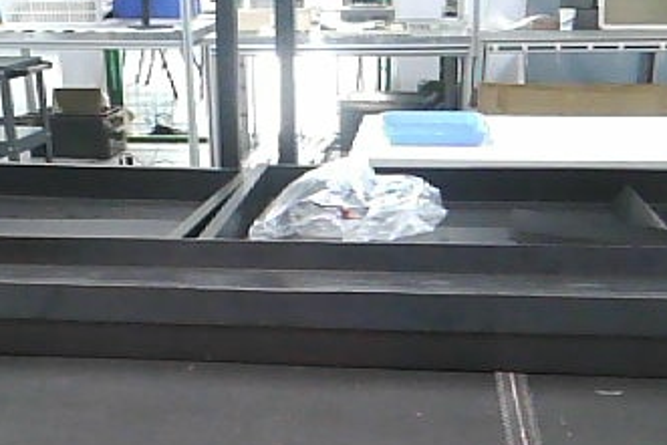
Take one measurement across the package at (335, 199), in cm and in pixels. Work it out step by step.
Real span ≈ 29.0 cm
Endpoints: (275, 199), (440, 199)
Span in the image = 440 - 275 = 165 px
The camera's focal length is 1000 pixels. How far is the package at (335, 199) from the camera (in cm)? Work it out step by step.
Distance from the camera = focal length * real span / span in the image = 1000 * 29.0 / 165 = 175.8 cm
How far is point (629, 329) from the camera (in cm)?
91.7
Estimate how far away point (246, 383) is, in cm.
93.1
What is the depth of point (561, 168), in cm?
195.0
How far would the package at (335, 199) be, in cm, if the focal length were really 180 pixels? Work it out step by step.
Distance from the camera = focal length * real span / span in the image = 180 * 29.0 / 165 = 31.6 cm
